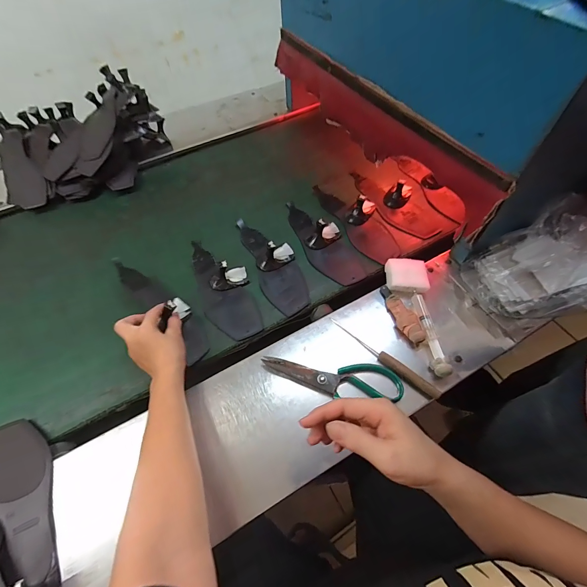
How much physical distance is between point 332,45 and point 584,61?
491 mm

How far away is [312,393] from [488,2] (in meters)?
0.551

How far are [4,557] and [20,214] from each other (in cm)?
67.9

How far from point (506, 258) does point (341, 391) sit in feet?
1.231

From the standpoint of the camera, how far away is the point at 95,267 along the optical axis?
0.610 meters

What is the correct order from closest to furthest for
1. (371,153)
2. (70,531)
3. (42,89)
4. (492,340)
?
(70,531) < (492,340) < (371,153) < (42,89)

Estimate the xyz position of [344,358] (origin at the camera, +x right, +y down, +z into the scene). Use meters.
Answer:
(0.084, 0.106, 0.516)

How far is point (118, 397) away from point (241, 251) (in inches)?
13.33

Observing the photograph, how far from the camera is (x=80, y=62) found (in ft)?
4.490

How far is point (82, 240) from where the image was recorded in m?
0.673

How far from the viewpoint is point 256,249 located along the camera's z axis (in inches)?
25.82

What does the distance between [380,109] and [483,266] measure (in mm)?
345

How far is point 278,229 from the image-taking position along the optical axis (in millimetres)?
686

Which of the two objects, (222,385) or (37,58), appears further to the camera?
(37,58)

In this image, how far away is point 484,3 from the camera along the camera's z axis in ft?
1.271

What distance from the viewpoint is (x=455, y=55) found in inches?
17.73

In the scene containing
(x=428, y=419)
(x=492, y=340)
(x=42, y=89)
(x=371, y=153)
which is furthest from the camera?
(x=42, y=89)

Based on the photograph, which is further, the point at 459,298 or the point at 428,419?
the point at 428,419

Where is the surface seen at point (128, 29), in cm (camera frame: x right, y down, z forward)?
(-74.4, -118.9, 142.9)

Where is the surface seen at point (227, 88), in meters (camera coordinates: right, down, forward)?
(-0.387, -1.202, 1.855)

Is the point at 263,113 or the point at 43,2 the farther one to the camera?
the point at 43,2

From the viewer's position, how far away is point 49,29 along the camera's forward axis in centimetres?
126.6

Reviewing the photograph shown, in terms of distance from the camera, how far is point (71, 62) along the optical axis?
1.353 meters
